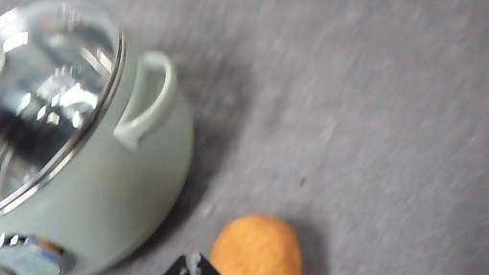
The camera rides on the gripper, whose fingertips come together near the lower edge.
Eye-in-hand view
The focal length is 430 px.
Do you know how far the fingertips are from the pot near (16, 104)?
About 353 millimeters from the pot near (16, 104).

